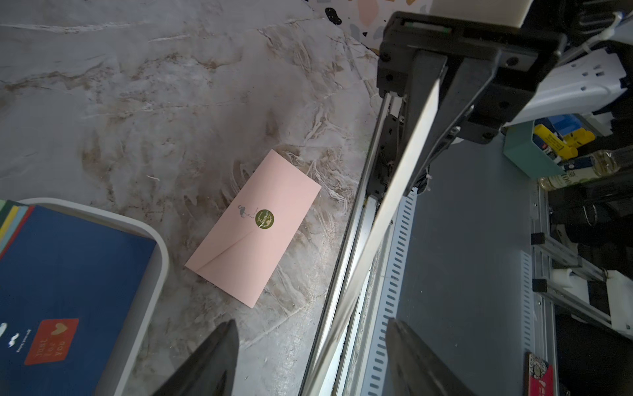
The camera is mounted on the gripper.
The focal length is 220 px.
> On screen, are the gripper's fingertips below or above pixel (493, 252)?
below
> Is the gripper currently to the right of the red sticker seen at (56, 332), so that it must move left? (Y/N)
Y
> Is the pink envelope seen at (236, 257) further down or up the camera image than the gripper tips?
up
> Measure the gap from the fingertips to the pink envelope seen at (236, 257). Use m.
0.26
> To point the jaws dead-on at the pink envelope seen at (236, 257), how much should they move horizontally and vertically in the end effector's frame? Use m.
0.11 left, then 0.13 down
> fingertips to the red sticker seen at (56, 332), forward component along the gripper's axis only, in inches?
3
